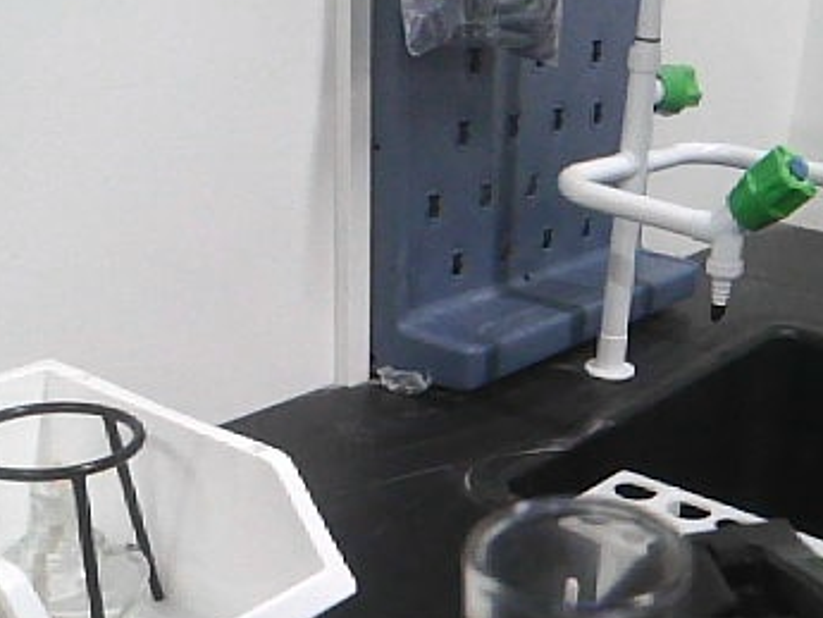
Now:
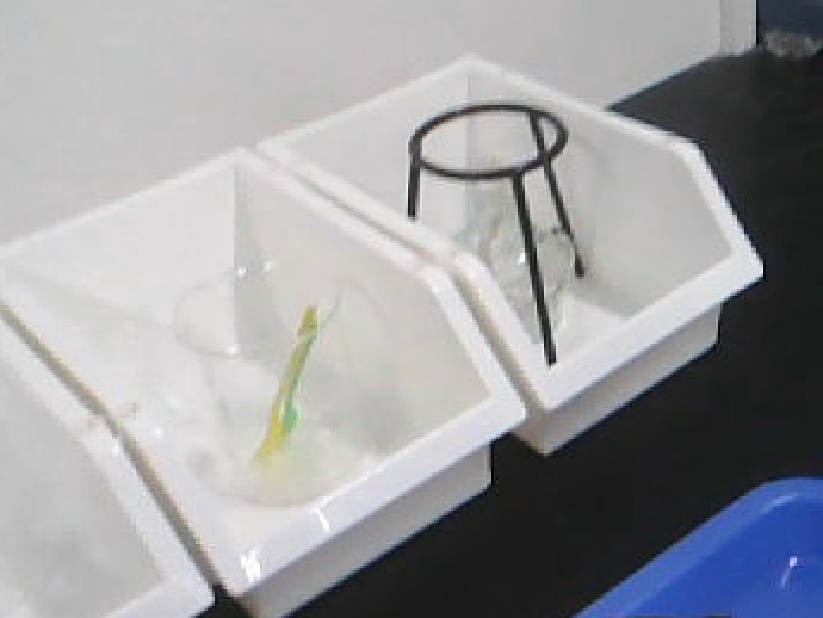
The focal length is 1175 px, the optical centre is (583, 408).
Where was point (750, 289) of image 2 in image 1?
[342, 608]
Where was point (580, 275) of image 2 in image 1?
[159, 598]
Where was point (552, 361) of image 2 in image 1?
out of view
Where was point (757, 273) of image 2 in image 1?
[350, 590]
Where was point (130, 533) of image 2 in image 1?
out of view
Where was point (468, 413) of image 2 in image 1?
out of view
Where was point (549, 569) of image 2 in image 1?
out of view
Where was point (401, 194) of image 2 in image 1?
out of view
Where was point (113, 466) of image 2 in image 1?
out of view
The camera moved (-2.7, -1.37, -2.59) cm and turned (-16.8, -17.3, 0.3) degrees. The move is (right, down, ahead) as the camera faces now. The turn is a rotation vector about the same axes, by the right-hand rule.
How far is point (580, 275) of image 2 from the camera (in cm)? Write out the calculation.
In image 1: (159, 598)
Lens distortion: small
Corrected for the turn = (159, 598) rotated by (16.8, 17.3, -0.3) degrees = (534, 249)
Shift in x = 534 - 580 = -46 px
Pixels from centre = 534 - 583 = -49 px
Depth = (focal length * move right - pixels from centre * move ahead) / shift = (1175 * (-2.7) - (-49) * (-2.59)) / (-46) = (-3172.5 - 126.91) / (-46) = -3299.41 / (-46) = 71.7 cm
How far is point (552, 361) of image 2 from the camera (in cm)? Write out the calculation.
In image 1: out of view, so can't triangulate
Depth ≈ 61.5 cm
